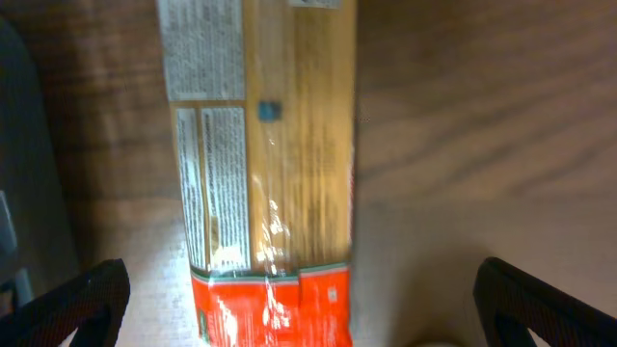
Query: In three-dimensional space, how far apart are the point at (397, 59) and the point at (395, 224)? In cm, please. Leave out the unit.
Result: 9.1
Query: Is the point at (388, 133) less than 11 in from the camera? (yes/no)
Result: Yes.
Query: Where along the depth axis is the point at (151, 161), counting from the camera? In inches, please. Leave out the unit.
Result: 6.8
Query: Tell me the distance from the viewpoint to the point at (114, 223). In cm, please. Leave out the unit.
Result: 18.1
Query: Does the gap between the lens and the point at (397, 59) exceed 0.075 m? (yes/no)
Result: Yes.
